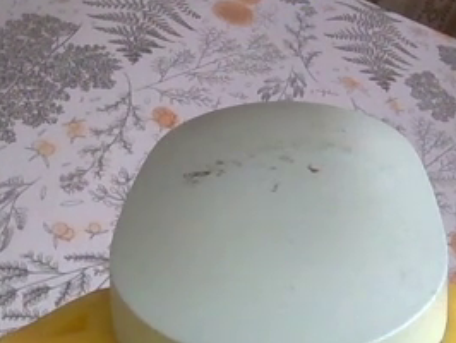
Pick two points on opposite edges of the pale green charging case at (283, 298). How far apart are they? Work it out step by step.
Real size ≈ 3.5 cm
Opposite edges: (112, 298), (444, 298)
Apparent size = 444 - 112 = 332 px
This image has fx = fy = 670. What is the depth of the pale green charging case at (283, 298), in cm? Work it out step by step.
Distance from the camera = focal length × real size / apparent size = 670 × 3.5 / 332 = 7.1 cm
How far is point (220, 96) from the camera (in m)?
0.537
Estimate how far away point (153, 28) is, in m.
0.584
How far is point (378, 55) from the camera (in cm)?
65.6
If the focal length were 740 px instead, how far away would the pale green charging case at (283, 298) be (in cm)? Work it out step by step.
Distance from the camera = focal length × real size / apparent size = 740 × 3.5 / 332 = 7.8 cm
